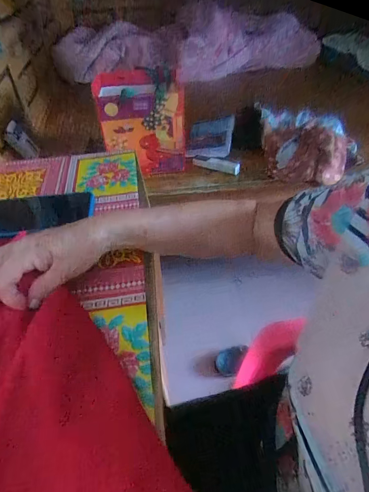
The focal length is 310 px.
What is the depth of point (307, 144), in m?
0.974
